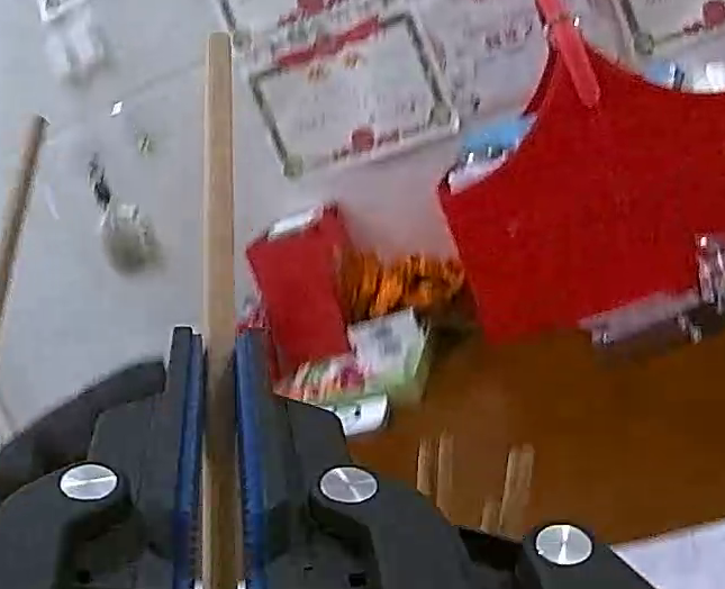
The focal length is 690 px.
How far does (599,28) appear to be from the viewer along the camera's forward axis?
2.818 ft

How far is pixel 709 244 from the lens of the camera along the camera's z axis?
28.37 inches

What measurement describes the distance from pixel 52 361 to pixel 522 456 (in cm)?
102.8

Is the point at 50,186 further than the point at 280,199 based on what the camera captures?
Yes

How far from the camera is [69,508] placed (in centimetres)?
7.5

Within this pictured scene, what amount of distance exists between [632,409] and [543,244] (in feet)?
0.81

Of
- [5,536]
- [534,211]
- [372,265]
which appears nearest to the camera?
[5,536]

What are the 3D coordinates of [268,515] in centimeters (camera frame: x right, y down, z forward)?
(-1.1, 2.7, 8.2)

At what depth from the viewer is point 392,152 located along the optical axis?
988mm

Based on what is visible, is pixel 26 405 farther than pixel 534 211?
Yes

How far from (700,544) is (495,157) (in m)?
0.51

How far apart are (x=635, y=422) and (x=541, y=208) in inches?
11.06

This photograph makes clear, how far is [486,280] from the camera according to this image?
829 millimetres

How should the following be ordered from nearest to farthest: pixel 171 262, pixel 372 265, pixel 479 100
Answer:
pixel 479 100
pixel 372 265
pixel 171 262

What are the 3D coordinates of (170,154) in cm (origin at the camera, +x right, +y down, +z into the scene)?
(-30.7, -22.4, 107.0)

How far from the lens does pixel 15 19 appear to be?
3.422 ft

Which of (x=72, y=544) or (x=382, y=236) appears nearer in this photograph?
(x=72, y=544)

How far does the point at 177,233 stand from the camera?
3.673 ft

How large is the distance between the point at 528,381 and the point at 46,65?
0.93 m

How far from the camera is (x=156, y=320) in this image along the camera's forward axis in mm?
1192

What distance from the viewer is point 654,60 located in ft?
2.81

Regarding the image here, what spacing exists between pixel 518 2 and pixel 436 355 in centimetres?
48.1

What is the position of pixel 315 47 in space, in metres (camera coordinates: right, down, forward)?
(-0.062, -0.353, 0.955)
